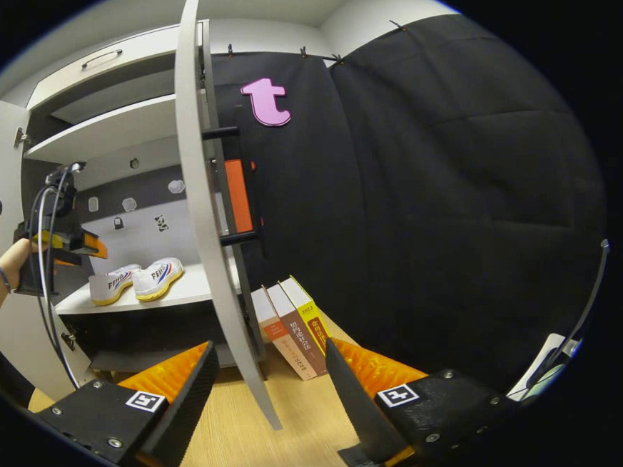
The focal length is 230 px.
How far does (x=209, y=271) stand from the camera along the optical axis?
0.470ft

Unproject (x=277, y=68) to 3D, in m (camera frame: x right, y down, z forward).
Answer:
(-0.101, -0.871, 0.787)

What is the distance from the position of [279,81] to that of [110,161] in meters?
0.792

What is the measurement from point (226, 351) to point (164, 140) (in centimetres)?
71.9

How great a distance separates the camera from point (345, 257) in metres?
0.994

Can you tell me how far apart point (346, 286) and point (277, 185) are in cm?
59.1

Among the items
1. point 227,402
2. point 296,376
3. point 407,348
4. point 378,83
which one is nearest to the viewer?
point 227,402

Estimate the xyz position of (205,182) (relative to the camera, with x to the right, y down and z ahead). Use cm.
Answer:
(-6.7, -3.8, 13.1)

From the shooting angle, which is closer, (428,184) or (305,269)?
(428,184)

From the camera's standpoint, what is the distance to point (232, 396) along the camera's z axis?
0.435 meters

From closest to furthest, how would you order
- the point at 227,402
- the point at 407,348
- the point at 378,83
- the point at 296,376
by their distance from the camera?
the point at 227,402, the point at 296,376, the point at 378,83, the point at 407,348

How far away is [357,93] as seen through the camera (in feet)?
2.838

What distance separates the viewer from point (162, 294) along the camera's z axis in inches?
14.91

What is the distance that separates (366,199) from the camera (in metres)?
0.996

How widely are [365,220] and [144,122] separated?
0.929 metres

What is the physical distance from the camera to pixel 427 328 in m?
0.846

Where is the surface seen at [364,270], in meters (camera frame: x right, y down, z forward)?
(0.254, 0.195, 1.045)

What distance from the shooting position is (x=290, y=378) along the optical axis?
520 millimetres

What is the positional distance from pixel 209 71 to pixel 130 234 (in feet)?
1.888

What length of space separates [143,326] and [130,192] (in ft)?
1.661

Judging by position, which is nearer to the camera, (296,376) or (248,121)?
(296,376)

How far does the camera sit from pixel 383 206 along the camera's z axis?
0.947 m

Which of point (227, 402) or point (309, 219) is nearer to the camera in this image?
point (227, 402)
